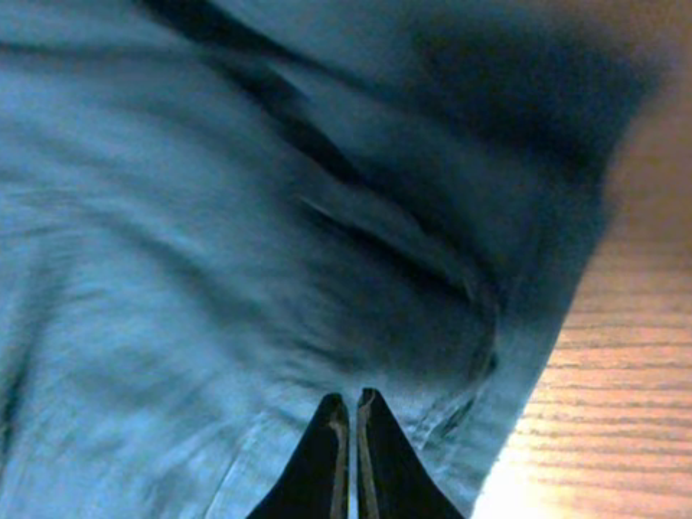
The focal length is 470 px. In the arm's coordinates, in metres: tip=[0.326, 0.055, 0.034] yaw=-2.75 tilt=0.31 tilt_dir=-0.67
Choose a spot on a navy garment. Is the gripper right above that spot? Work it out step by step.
Navy garment: pixel (242, 216)
Where the gripper would land: (372, 350)
Error right in the image ≈ -0.039 m
Error up in the image ≈ 0.039 m
Image right, in the arm's axes = (cos(yaw), sin(yaw)) = (cos(-2.75), sin(-2.75)) = (-0.924, -0.382)
Image up, in the arm's axes = (-sin(yaw), cos(yaw)) = (0.382, -0.924)
Move = error right * image right + error up * image up = -0.039 * (-0.924, -0.382) + 0.039 * (0.382, -0.924) = (0.051, -0.021) m
Goal = tip + move = (0.326, 0.055) + (0.051, -0.021) = (0.377, 0.034) m
Length of the move = sqrt(0.051^2 + (-0.021)^2) = 0.055 m
Lined up (within 0.02 m)? 0.055 >= 0.02, so no
